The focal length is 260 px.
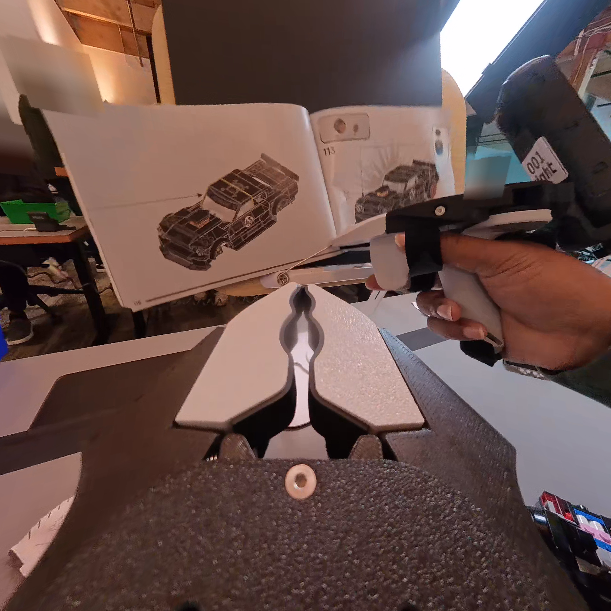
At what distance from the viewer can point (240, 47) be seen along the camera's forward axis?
8.05 inches

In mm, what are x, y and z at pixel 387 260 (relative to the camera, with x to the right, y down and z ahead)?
(63, -34, 196)

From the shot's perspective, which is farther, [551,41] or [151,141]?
[551,41]

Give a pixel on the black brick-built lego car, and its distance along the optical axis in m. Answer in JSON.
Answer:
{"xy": [582, 532], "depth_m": 0.171}

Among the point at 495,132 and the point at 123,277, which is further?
the point at 495,132

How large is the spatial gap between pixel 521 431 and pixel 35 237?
164.1 cm

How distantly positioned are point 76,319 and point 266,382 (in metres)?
2.441

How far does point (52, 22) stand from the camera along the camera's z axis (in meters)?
3.106

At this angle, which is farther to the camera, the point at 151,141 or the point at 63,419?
the point at 63,419

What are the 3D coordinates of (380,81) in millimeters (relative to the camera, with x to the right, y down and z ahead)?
(78, -233, 267)

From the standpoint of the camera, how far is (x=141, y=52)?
4283mm

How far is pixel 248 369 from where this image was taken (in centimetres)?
7.7

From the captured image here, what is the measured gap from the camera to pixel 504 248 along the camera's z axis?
0.156m

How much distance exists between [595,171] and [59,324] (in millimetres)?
2504

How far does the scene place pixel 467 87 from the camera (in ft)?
1.500

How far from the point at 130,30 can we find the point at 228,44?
6.357 m

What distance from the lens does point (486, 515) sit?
48mm

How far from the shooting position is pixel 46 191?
1.464m
